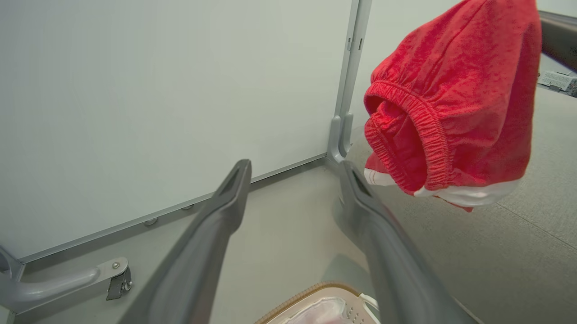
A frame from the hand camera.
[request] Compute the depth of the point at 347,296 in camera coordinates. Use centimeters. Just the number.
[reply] 40.0
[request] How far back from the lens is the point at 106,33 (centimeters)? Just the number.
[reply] 37.1
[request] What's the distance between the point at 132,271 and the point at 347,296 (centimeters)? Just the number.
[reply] 52.9
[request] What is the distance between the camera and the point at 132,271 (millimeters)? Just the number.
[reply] 540
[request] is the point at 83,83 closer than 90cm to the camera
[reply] Yep
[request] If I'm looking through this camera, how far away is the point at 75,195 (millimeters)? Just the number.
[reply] 469
